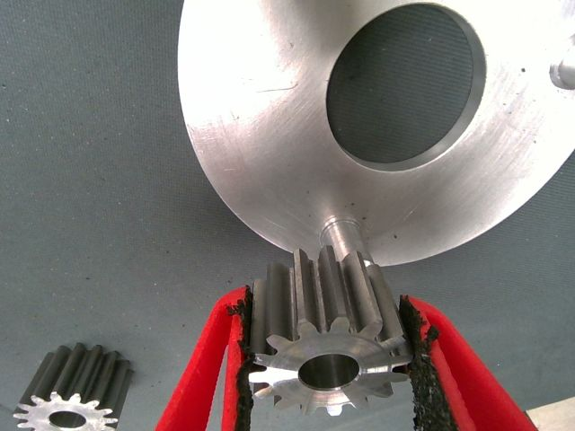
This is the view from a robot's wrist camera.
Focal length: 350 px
Q: what depth is the small silvery-grey toothed gear @ column 325, row 345 at
Answer in a sentence.
A: The camera is 7.8 cm from the small silvery-grey toothed gear @ column 325, row 345.
Q: Does the spot at column 30, row 288 lie farther from the camera than the flat shiny round metal disc @ column 261, row 118?
A: yes
Q: Between the spot at column 152, row 370 and the small silvery-grey toothed gear @ column 325, row 345, what's the distance? Tell me briefly.
A: Straight line: 13.2 cm.
Q: Any idea how far the spot at column 553, row 210 is from the flat shiny round metal disc @ column 261, row 118? Tell me briefly.
A: Around 12.7 cm.
Q: Along the viewing direction, how far away is the spot at column 17, row 179? Answer in a sentence.
A: It's 11.4 cm away.
Q: What is the distance between the camera and the spot at column 90, row 224? Answer in a sentence.
A: It's about 12.6 cm away.
Q: Distance of the spot at column 254, row 296 from the lens? Tell me briefly.
A: 9.1 cm or so.
Q: How far from the camera would you say the spot at column 152, row 370 is? Answer in a sentence.
A: I'd estimate 17.4 cm.
